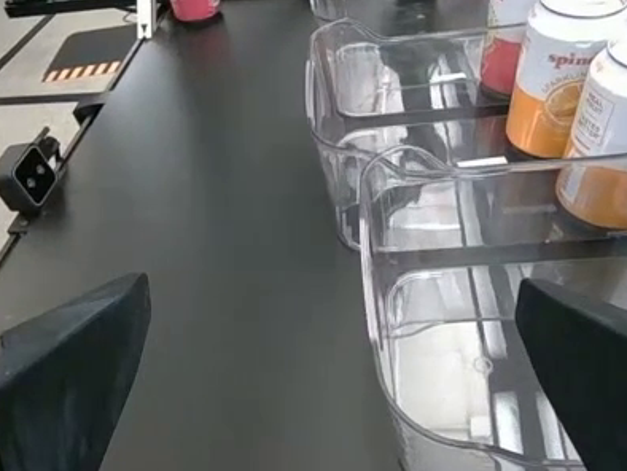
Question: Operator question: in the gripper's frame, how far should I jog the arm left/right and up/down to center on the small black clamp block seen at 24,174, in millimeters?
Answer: left by 240 and down by 79

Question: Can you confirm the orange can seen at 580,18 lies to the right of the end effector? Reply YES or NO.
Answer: YES

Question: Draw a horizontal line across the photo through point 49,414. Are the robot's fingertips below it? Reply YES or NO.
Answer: NO

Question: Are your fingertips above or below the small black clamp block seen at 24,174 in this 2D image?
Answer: below

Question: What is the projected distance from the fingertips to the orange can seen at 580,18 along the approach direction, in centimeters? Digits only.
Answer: 26.1

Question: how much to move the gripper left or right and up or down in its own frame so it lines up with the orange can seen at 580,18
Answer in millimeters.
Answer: right by 181 and up by 51

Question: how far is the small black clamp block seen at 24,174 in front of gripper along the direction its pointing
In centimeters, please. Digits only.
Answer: 33.3

